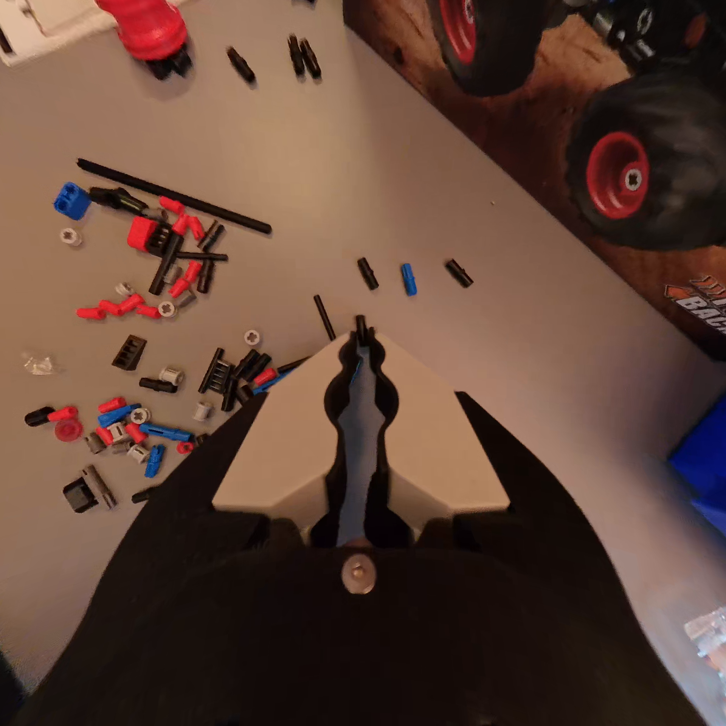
The point at (678,163) and the point at (560,509): distance?
1) 574 millimeters
2) 210 millimeters
3) 127 millimeters
4) 347 millimeters
3

Can you see whether the point at (410,452) or the point at (362,542) is farther from the camera?
1) the point at (362,542)
2) the point at (410,452)
1

Find the distance between the point at (194,7) and the camera.
1) 329 millimeters
2) 69 millimeters
3) 150 millimeters
3

How far would I have to move to get from the point at (468,703) to the point at (194,7) in a straight line?
1) 263 millimeters
2) 475 millimeters
3) 857 millimeters
4) 1547 millimeters
1

